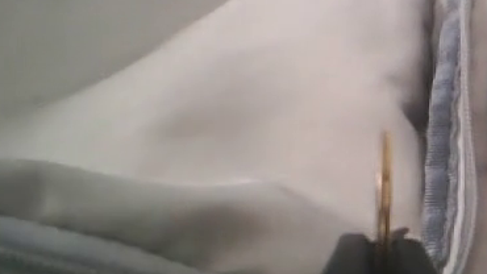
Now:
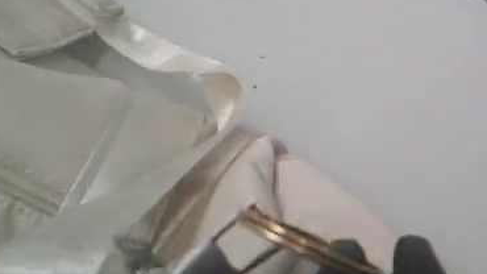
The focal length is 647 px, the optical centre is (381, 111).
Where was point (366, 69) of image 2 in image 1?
out of view
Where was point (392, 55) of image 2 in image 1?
out of view
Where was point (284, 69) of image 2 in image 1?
out of view
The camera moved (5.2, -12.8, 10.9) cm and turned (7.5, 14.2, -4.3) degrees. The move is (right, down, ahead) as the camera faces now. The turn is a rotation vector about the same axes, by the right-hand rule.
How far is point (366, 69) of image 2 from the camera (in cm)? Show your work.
Match in image 1: out of view, so can't triangulate
Depth ≈ 45.1 cm
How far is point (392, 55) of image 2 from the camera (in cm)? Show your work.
Match in image 1: out of view, so can't triangulate
Depth ≈ 47.1 cm
